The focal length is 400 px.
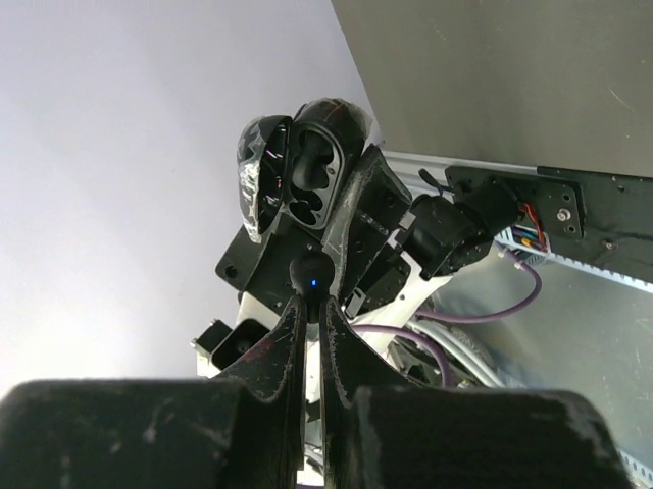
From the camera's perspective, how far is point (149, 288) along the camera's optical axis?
650mm

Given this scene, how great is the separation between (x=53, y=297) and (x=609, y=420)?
844 mm

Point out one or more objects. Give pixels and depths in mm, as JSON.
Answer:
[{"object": "open case", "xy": [317, 178], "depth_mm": 146}]

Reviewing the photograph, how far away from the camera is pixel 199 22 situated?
0.574 m

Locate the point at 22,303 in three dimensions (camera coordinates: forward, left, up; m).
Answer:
(0.579, 0.445, -0.081)

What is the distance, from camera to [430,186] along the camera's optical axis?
0.636m

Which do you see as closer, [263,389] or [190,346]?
[263,389]

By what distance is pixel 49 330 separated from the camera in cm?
60.5

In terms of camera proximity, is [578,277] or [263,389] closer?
[263,389]

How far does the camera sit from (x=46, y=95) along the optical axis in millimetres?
526

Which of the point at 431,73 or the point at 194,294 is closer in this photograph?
the point at 431,73

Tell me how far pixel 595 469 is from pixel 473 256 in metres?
0.442

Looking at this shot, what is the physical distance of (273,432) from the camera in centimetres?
4.8

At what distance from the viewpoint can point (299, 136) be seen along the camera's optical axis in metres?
0.138

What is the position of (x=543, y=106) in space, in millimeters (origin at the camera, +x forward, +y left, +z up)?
(389, -213, 139)

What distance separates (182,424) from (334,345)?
63 mm

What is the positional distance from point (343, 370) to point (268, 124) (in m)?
0.086

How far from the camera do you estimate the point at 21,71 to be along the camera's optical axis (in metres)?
0.510
